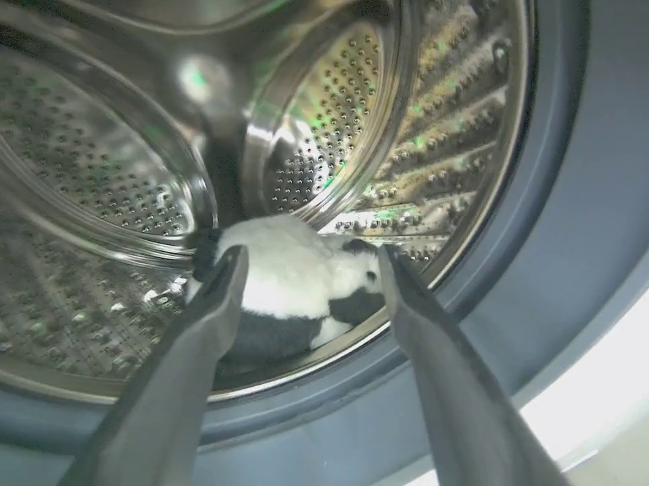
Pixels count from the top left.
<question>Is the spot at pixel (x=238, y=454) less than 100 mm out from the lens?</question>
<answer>No.</answer>
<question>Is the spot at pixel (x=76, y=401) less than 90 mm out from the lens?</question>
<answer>No.</answer>
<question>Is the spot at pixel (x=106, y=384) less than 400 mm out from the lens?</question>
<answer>Yes.</answer>
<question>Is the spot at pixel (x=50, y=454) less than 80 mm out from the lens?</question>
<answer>No.</answer>
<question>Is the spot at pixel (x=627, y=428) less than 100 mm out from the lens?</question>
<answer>No.</answer>
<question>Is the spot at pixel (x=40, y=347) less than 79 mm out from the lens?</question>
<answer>No.</answer>
